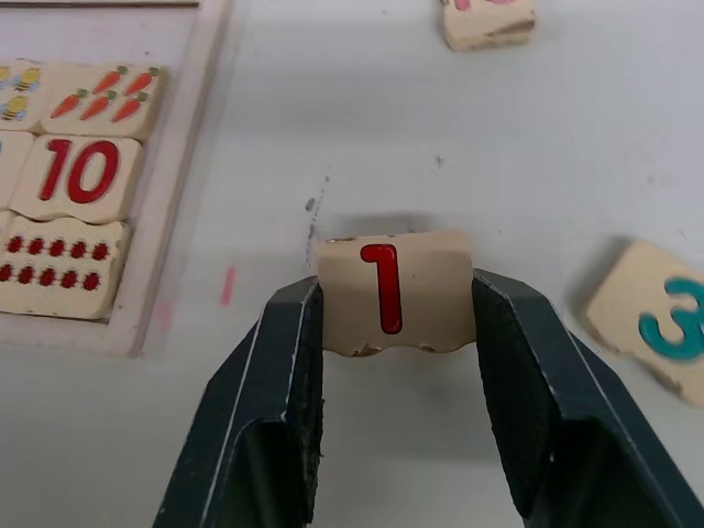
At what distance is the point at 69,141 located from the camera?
131 mm

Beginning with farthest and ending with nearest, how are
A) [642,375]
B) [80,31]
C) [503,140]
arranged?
[80,31], [503,140], [642,375]

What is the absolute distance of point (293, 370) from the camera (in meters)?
0.065

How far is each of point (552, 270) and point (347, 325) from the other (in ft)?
0.181

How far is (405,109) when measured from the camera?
0.424ft

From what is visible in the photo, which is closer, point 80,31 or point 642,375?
point 642,375

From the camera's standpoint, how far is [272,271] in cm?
11.6

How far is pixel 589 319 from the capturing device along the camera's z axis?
102 millimetres

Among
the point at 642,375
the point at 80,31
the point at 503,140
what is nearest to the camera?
the point at 642,375

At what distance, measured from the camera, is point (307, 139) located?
0.423ft

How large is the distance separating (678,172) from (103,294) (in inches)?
6.23

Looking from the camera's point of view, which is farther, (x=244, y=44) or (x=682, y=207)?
(x=244, y=44)

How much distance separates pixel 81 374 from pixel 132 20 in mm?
121

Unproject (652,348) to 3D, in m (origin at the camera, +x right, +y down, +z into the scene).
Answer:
(0.070, 0.020, 0.099)

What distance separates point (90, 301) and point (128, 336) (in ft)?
0.047

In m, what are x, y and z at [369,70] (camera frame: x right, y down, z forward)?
(0.005, -0.060, 0.135)

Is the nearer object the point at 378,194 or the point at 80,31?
the point at 378,194

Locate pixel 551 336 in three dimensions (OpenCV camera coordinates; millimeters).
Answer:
(32, 12, 68)

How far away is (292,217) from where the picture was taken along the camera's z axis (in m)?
0.121

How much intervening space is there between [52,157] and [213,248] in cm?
6.1

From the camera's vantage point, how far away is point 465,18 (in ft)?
0.444

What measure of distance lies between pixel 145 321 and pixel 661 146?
0.488ft

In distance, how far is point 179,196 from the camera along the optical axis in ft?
0.410
